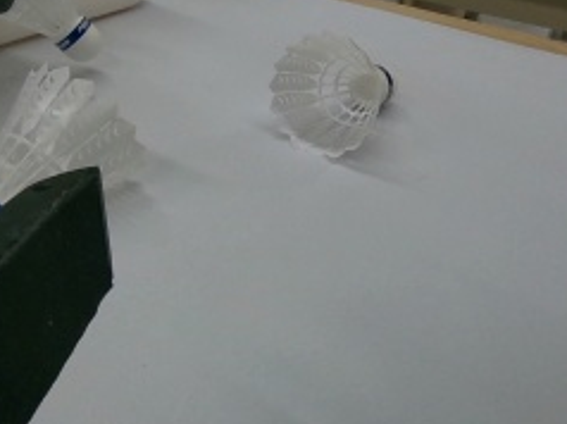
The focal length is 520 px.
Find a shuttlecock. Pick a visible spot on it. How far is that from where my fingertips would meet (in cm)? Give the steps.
Where the fingertips would meet: pixel (337, 184), depth ≈ 11.2 cm
Shuttlecock: pixel (329, 89), depth ≈ 27.3 cm
Forward = object depth − fingertip depth = 27.3 − 11.2 = 16.1 cm
Right of the fingertips ≈ 0.9 cm
Down from the fingertips ≈ -4.1 cm
Total distance = √(forward² + right² + down²) = √(16.1² + 0.9² + (-4.1)²) = 16.6 cm
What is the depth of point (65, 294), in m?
0.075
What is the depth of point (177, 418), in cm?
14.9
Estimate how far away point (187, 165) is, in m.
0.258
